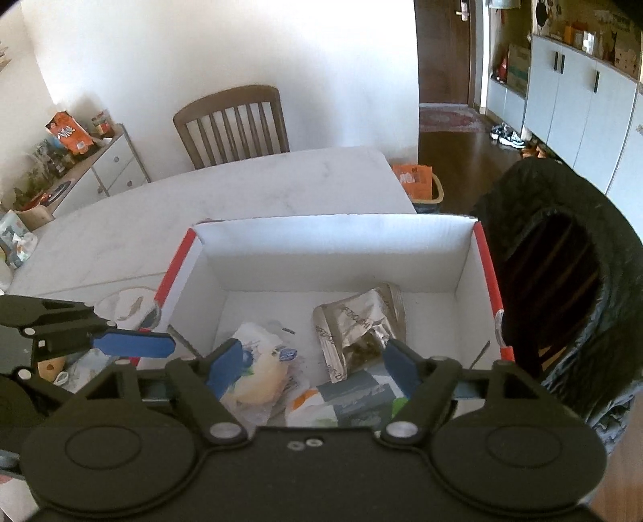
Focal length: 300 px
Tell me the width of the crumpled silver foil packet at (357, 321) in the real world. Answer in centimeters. 8.6 centimeters
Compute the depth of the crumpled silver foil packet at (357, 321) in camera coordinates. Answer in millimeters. 266 millimeters
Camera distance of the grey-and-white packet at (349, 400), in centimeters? 21.1 centimeters
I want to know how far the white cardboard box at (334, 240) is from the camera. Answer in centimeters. 28.1 centimeters
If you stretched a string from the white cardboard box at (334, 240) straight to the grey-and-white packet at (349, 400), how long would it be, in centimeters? 14.4 centimeters
